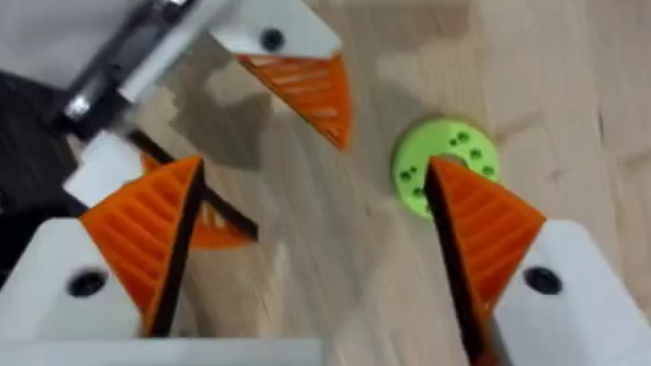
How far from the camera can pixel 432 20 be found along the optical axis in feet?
1.255

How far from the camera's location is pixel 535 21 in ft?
1.261

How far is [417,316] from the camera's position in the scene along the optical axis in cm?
47.4

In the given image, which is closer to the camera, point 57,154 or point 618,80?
point 618,80

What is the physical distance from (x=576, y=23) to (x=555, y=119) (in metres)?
0.078

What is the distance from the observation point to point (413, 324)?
47.7 centimetres

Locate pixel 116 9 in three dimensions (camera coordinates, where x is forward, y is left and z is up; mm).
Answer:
(191, 86, 71)

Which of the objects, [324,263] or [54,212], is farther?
[54,212]

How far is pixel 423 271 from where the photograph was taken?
1.501ft

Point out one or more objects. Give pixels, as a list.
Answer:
- lime-green ring (410, 177)

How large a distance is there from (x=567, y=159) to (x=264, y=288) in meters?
0.294

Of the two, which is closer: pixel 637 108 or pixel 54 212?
pixel 637 108

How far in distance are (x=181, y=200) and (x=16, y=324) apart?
0.057m

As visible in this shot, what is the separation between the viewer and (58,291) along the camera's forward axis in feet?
0.361

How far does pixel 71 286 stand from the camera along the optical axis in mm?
114

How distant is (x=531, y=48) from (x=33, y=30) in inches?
14.02

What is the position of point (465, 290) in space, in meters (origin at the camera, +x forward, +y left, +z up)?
(0.125, -0.035, -0.027)

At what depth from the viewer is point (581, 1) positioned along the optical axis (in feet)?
1.248
